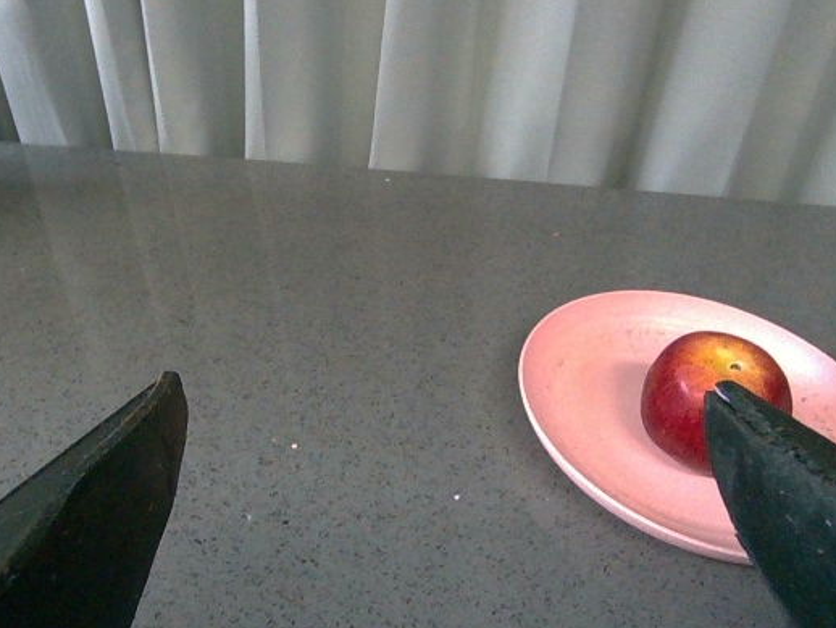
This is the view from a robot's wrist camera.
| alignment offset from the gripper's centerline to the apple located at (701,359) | 18 centimeters to the right and 16 centimeters down |
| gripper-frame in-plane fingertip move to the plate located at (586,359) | 14 centimeters to the right and 23 centimeters down |
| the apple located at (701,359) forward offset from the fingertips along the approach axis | 21 centimeters |
